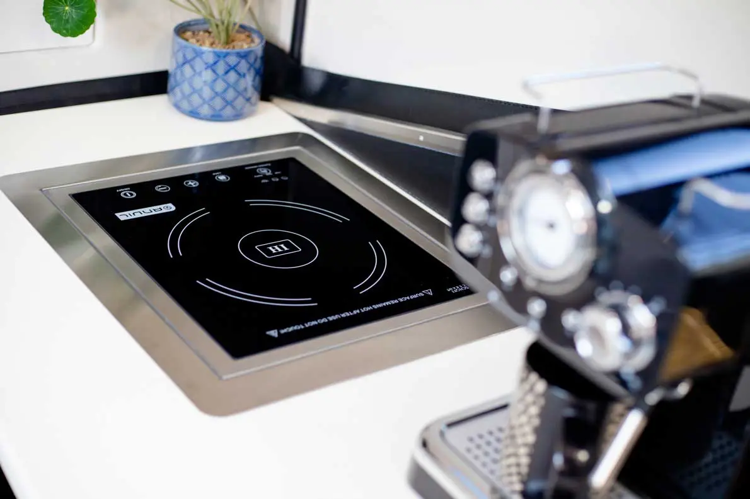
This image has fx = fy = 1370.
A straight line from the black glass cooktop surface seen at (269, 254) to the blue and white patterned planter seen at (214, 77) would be two hundred seventy-seven millimetres long.
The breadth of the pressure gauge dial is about eighty-six millimetres.
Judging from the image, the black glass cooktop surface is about three hundred eighty-seven millimetres long.
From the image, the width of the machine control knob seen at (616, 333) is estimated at fifty millimetres.
